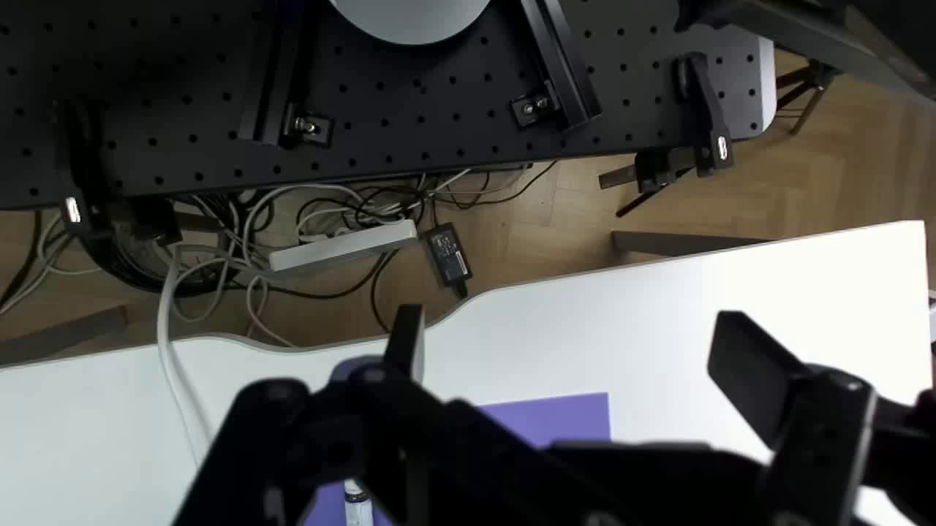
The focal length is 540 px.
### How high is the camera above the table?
around 19.6 in

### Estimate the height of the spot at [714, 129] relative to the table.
around 1.2 in

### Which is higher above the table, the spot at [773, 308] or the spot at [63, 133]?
the spot at [63, 133]

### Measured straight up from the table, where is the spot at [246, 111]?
around 0.9 in

